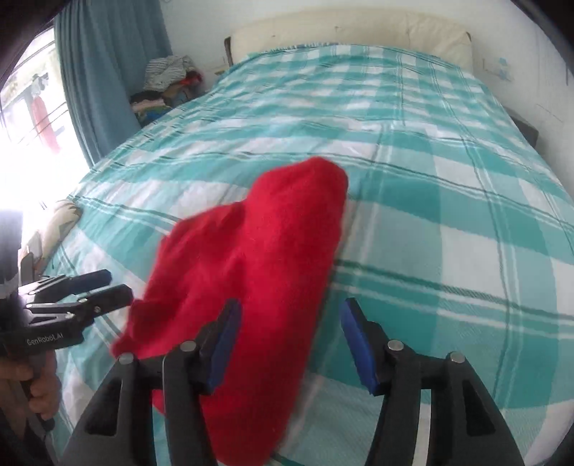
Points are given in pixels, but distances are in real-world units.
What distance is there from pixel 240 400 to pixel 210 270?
0.106m

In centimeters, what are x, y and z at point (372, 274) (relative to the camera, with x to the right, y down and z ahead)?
(7.0, 2.3, 17.8)

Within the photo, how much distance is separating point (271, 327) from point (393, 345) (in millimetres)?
82

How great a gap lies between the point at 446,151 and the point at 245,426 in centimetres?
44.7

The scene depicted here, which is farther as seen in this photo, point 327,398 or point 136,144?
point 136,144

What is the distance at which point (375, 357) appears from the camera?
0.227 feet

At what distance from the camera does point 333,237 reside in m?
0.179

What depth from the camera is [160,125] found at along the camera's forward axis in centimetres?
80.3

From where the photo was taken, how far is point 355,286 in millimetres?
176

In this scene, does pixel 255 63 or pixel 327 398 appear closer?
pixel 327 398

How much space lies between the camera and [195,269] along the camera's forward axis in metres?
0.181

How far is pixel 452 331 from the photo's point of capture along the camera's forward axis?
0.131 meters

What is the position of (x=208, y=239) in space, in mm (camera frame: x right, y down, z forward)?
(-76, -7, 198)

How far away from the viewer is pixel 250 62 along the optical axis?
1.019 metres

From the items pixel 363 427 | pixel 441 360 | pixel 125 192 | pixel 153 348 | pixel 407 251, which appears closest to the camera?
pixel 441 360

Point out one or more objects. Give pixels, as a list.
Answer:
- window [32,118]

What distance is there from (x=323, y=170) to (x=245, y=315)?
0.150 m

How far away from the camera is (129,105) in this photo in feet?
3.828
